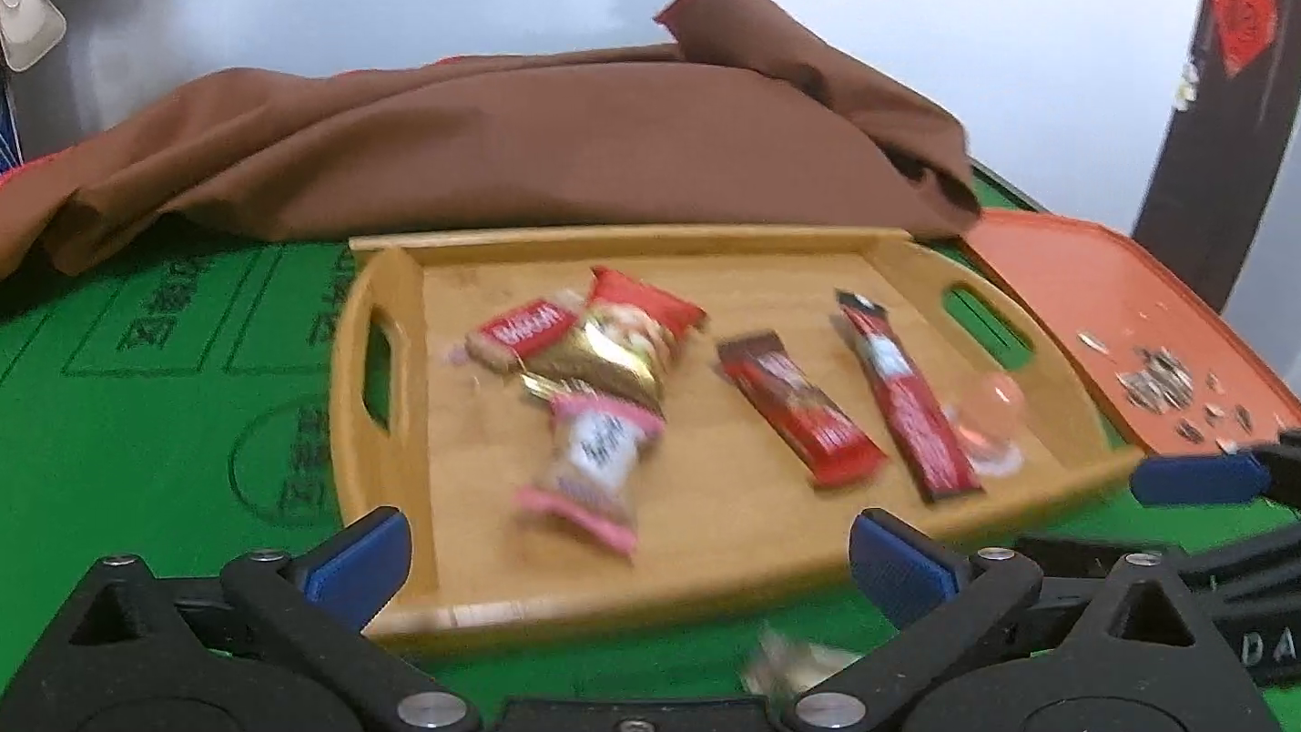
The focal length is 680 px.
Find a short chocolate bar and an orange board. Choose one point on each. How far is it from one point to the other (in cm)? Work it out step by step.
Short chocolate bar: at (799, 408), depth ≈ 28.7 cm
Orange board: at (1123, 321), depth ≈ 44.6 cm
Offset in the image plane ≈ 32.5 cm
Depth offset = 44.6 - 28.7 = 15.9 cm
Total distance = sqrt(offset in the image plane^2 + depth offset^2) = sqrt(32.5^2 + 15.9^2) = 36.2 cm
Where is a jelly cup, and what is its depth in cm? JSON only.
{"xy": [990, 421], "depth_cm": 28.4}
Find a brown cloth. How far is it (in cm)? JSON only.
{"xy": [494, 148], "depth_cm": 41.9}
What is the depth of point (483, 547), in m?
0.228
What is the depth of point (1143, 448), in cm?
31.5
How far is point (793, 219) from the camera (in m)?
0.462
